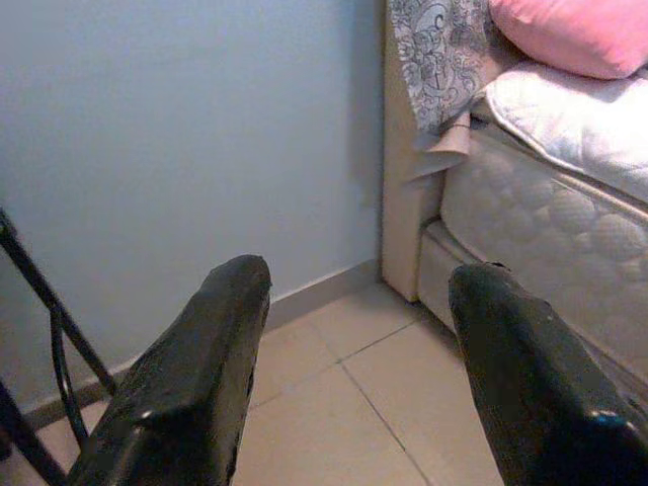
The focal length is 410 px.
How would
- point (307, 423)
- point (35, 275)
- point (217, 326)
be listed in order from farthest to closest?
point (307, 423)
point (35, 275)
point (217, 326)

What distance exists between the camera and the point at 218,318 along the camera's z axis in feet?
0.232

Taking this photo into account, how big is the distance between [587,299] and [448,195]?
1.024 feet

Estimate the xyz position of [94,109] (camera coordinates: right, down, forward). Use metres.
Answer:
(-0.351, -0.204, 0.610)

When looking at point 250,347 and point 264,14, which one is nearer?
point 250,347

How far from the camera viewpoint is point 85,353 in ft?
2.410

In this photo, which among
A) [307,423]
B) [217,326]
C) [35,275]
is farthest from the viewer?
[307,423]

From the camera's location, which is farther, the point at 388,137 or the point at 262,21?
the point at 388,137

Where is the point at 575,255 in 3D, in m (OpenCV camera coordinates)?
(0.373, 0.015, 0.621)

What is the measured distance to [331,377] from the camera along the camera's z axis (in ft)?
3.077

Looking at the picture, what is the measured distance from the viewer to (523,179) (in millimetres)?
660

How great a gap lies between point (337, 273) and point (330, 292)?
0.186 ft

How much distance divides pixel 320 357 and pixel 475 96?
653mm

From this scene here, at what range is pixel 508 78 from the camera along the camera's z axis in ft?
2.272

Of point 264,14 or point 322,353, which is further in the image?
point 322,353

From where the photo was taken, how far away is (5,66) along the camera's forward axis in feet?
1.755

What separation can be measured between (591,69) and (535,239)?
264 millimetres

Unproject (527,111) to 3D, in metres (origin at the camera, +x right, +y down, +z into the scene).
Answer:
(0.311, -0.211, 0.644)

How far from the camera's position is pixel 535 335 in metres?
0.066

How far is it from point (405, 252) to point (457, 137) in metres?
0.331

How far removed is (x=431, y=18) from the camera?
65.0cm

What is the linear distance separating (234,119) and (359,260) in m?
0.497

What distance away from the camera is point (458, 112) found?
0.717 meters
